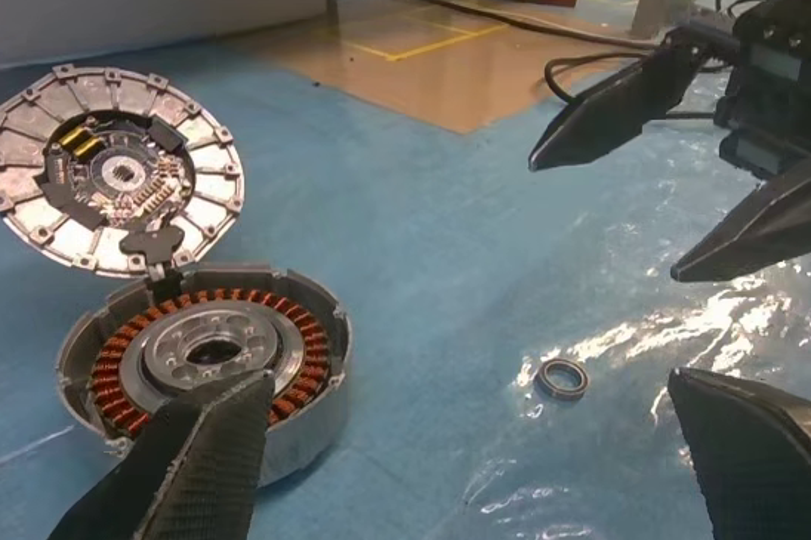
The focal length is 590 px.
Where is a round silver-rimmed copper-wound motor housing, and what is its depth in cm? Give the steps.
Position in the image: (133, 354)
Opposite edges: (68, 335), (346, 392)
Size in the image = √((346 - 68)² + (392 - 335)²) = 284 px
Physical size ≈ 9.6 cm
Distance from the camera = focal length × physical size / size in the image = 590 × 9.6 / 284 = 19.9 cm
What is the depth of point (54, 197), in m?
0.217
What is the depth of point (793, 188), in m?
0.159
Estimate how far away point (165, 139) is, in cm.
24.3
